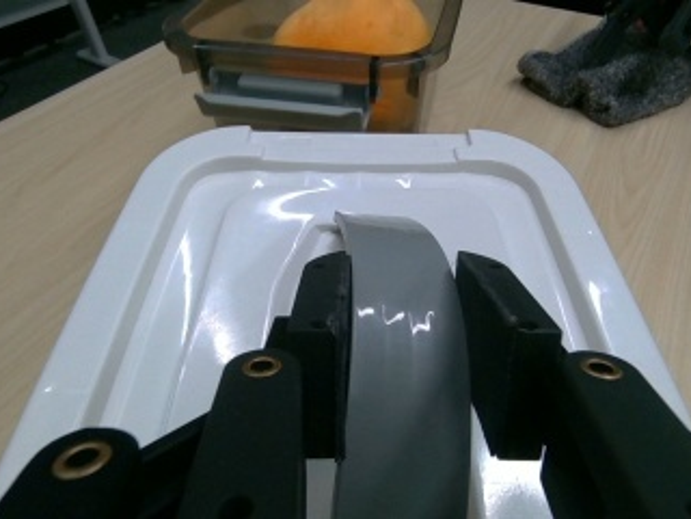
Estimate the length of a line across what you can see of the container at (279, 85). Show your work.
Real span ≈ 14.1 cm
Edges: (182, 65), (439, 65)
Span in pixels = 439 - 182 = 257 px
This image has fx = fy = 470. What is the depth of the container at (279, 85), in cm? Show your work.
Distance = focal length · real span / span in pixels = 470 · 14.1 / 257 = 25.8 cm
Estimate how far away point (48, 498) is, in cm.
4.9
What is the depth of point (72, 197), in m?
0.362
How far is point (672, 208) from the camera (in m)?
0.350
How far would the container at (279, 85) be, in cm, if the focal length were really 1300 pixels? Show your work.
Distance = focal length · real span / span in pixels = 1300 · 14.1 / 257 = 71.3 cm
